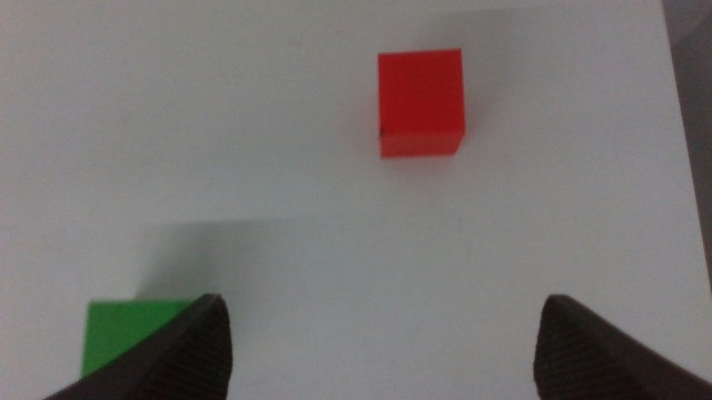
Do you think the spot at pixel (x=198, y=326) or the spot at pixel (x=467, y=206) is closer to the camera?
The spot at pixel (x=198, y=326) is in front.
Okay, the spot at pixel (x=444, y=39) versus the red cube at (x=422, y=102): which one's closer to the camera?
It's the red cube at (x=422, y=102).
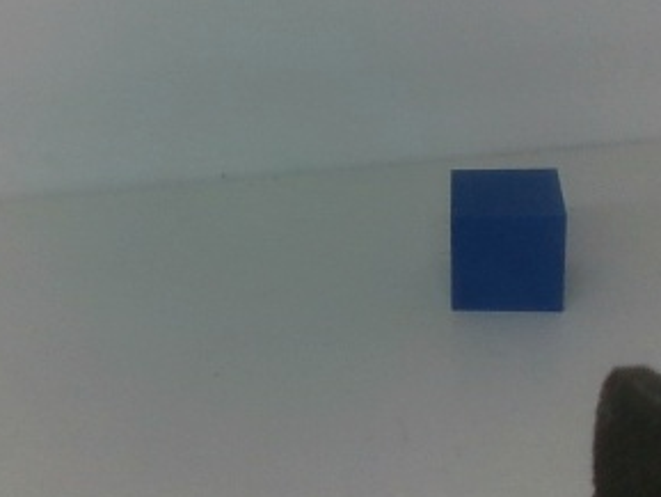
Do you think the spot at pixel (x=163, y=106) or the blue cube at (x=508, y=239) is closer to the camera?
The blue cube at (x=508, y=239) is in front.
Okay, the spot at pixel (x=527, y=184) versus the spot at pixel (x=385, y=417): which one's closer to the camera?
It's the spot at pixel (x=385, y=417).
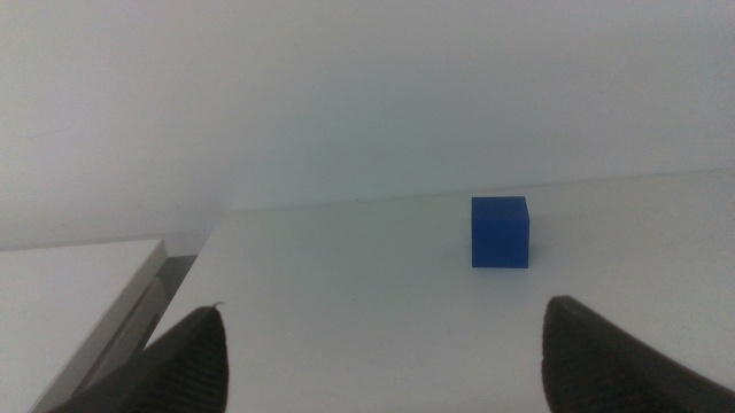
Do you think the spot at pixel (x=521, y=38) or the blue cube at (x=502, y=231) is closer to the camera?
The blue cube at (x=502, y=231) is in front.
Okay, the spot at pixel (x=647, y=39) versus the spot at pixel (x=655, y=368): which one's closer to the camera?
It's the spot at pixel (x=655, y=368).
